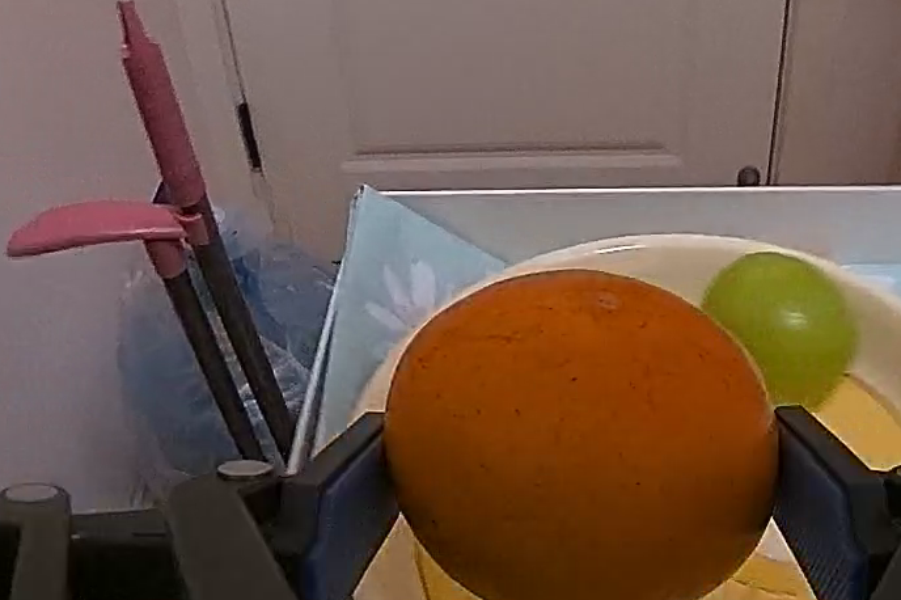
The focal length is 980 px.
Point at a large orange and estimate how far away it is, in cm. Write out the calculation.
Location: (580, 434)
Edge pixels: (386, 448), (775, 448)
Size in pixels = 775 - 386 = 389 px
Real size ≈ 5.2 cm
Distance = focal length × real size / size in pixels = 980 × 5.2 / 389 = 13.1 cm
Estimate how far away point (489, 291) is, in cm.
13.8
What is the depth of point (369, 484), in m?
0.123
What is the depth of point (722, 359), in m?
0.130
